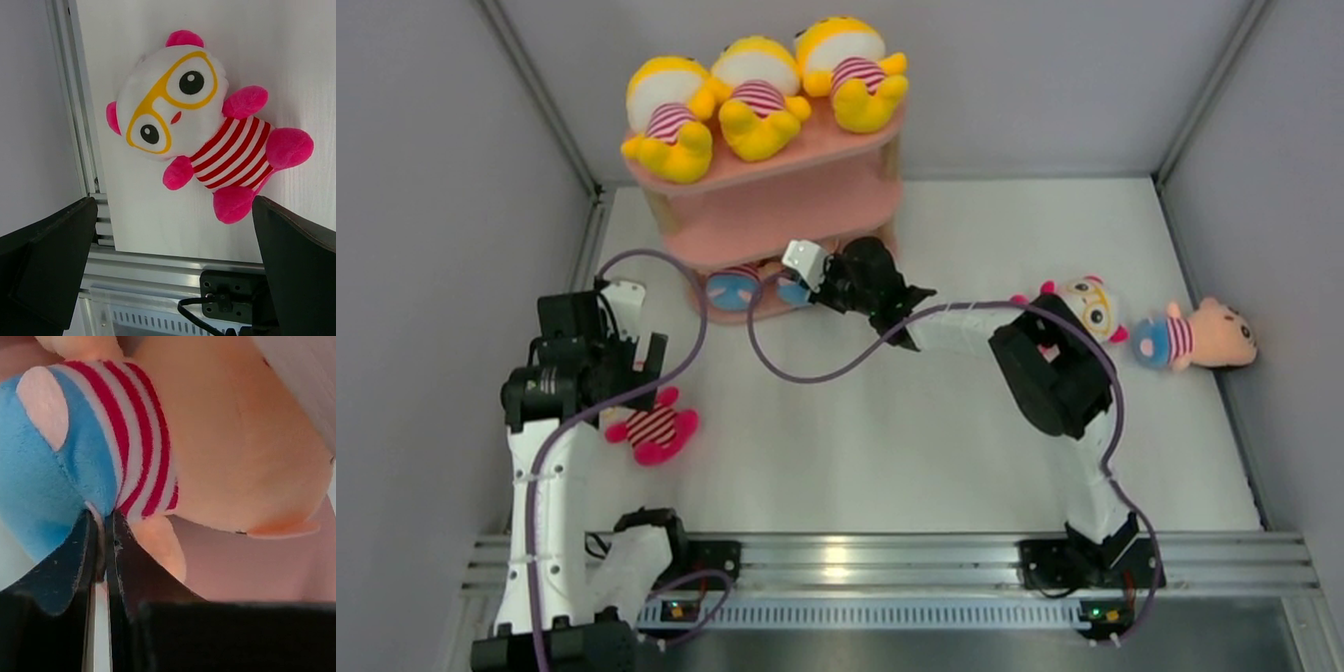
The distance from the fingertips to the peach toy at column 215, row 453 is 49 mm.
